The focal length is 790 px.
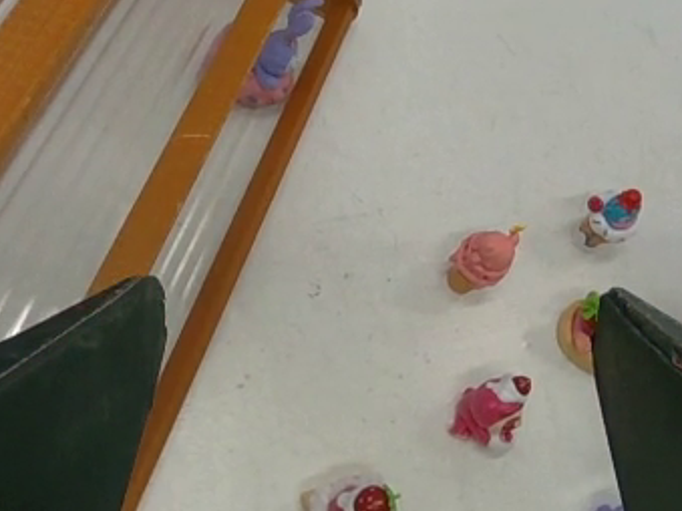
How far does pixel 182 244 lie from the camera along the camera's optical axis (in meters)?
0.533

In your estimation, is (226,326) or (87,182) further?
(226,326)

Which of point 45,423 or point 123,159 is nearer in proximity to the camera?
point 45,423

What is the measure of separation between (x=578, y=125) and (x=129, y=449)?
604mm

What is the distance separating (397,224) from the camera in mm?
586

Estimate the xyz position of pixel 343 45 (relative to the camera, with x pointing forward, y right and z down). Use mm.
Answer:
(627, 2, -168)

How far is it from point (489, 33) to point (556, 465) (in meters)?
0.365

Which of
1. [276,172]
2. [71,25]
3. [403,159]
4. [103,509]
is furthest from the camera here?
[403,159]

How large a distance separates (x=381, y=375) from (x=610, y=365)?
41.4 centimetres

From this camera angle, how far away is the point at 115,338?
0.426ft

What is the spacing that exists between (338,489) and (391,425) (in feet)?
0.232

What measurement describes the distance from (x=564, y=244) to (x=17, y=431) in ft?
1.866

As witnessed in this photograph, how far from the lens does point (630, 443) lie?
0.124m

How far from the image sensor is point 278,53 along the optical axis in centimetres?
54.6

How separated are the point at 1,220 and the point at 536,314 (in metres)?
0.386

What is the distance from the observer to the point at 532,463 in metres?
0.552

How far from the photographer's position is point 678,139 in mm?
701

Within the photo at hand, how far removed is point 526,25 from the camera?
69.4 cm

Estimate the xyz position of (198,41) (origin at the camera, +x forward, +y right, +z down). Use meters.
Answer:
(0.420, -0.075, -0.114)

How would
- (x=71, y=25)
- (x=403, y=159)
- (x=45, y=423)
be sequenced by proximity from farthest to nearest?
1. (x=403, y=159)
2. (x=71, y=25)
3. (x=45, y=423)

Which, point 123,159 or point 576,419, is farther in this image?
point 576,419

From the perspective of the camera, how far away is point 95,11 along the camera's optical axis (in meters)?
0.257

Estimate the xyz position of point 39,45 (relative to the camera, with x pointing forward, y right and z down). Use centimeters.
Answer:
(24.7, -9.2, -6.5)
